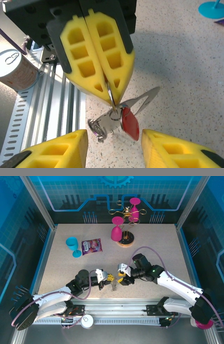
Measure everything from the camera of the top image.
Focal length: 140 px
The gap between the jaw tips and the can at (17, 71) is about 10.9 inches.
